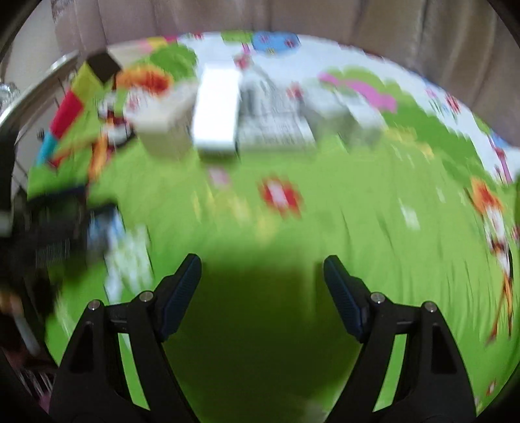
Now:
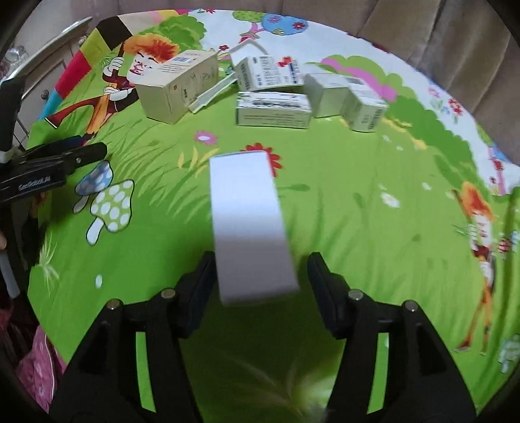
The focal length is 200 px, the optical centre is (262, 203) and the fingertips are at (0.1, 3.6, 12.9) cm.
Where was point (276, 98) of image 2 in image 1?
[277, 125]
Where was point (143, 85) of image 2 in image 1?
[141, 120]
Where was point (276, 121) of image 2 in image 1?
[281, 149]
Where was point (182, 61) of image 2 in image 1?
[179, 94]
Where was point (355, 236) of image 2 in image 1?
[381, 254]
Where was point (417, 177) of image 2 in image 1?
[428, 183]
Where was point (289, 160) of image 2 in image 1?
[301, 189]
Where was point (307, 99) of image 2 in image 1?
[307, 123]
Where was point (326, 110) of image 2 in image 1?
[329, 133]
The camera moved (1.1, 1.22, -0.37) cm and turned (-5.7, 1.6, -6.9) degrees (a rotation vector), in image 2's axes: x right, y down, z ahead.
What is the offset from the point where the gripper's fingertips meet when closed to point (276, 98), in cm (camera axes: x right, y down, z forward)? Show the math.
Match in image 1: (277, 125)
Lens distortion: too large to triangulate
Estimated depth ~ 17.9 cm
Right of the camera ~ 1.3 cm
Down from the camera ~ -10.4 cm
From the fingertips = (right, down, depth) - fingertips = (1.3, -10.4, 17.9) - (0.1, 3.6, 12.9) = (1.2, -14.0, 5.0) cm
Would the fingertips close on that exact spot? no
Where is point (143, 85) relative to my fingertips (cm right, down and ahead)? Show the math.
Match in image 1: (141, 120)
Lens distortion: too large to triangulate
Estimated depth ~ 15.1 cm
Right of the camera ~ -12.2 cm
Down from the camera ~ -12.1 cm
From the fingertips = (right, down, depth) - fingertips = (-12.2, -12.1, 15.1) - (0.1, 3.6, 12.9) = (-12.3, -15.7, 2.2) cm
Would the fingertips close on that exact spot? no
